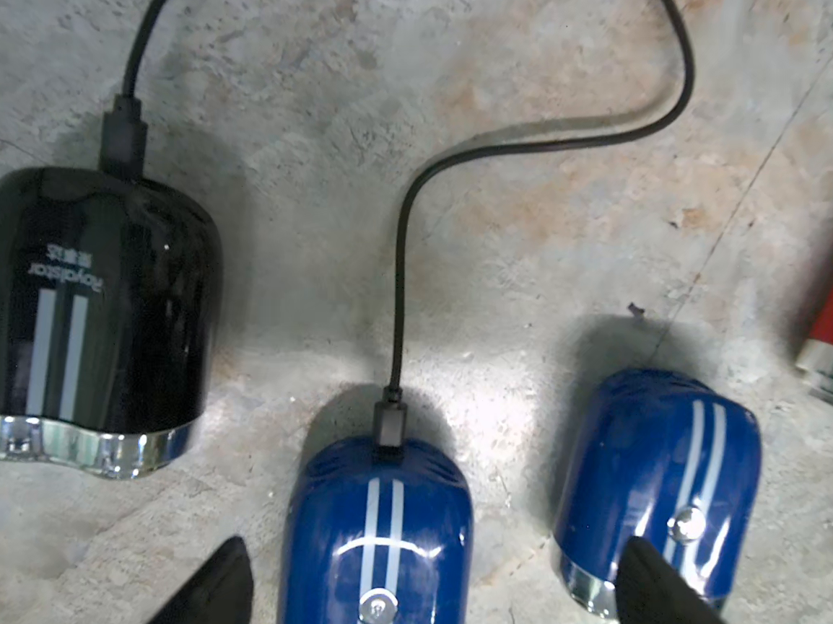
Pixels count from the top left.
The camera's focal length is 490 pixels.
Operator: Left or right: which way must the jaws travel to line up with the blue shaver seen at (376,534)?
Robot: Left
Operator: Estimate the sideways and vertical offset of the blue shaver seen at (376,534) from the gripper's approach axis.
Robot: 1.5 cm left / 2.7 cm down
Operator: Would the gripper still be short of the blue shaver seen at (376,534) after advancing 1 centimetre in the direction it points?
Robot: Yes
